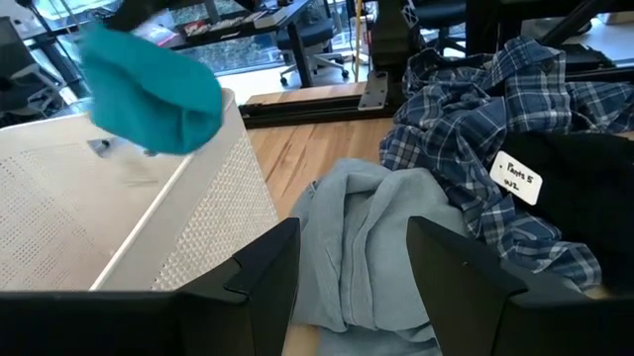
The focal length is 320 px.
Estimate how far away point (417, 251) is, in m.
0.096
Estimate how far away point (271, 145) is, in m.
0.624
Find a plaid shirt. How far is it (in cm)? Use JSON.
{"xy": [441, 143], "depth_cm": 31.2}
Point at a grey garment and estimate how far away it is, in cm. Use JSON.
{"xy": [355, 207], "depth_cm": 30.6}
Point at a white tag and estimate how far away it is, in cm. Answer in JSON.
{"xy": [513, 176], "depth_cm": 30.4}
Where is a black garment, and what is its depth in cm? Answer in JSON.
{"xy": [581, 162], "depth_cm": 31.4}
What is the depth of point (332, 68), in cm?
315.5
